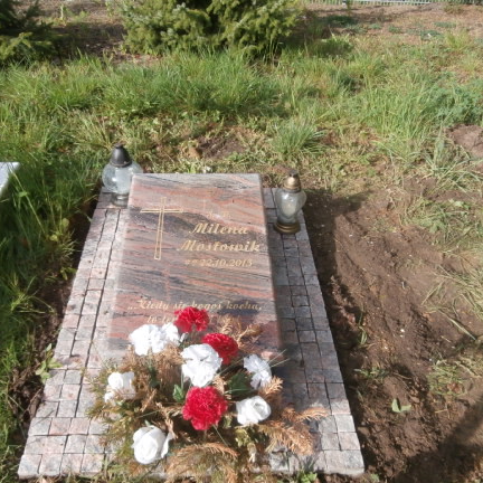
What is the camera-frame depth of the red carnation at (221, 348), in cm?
115.0
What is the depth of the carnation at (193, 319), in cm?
138.0
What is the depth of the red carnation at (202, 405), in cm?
104.5
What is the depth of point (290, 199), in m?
1.838
